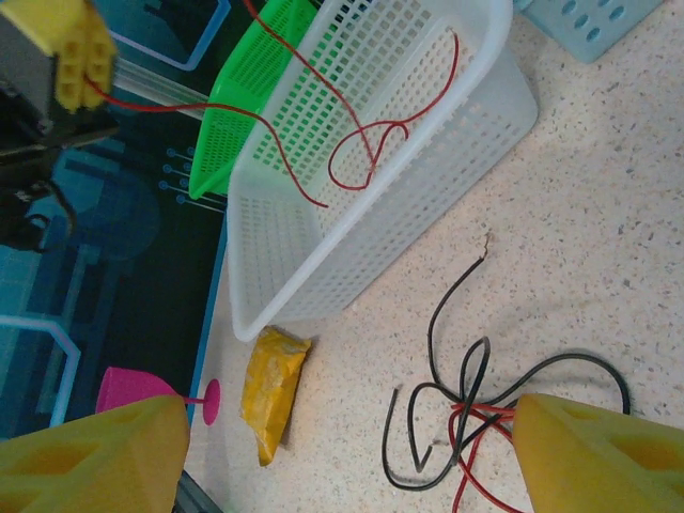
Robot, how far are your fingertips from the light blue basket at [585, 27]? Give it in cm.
27.8 centimeters
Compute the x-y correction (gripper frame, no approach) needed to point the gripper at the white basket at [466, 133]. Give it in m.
right: 0.076 meters, up: 0.027 meters
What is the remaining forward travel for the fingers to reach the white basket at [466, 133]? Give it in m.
0.208 meters
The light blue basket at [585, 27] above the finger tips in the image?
yes
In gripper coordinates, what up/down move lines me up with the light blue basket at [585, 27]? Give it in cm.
up: 8.8 centimeters
